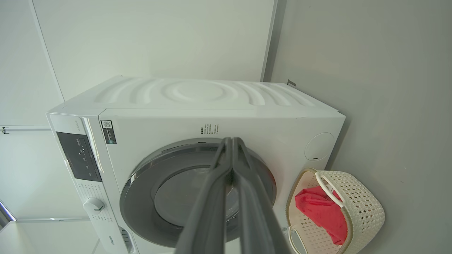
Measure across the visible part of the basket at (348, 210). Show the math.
Real span ~ 27.0 cm
Endpoints: (286, 210), (383, 210)
Span in the image = 383 - 286 = 97 px
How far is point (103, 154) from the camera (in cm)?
42.3
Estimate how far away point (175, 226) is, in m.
0.608
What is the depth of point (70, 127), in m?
0.381
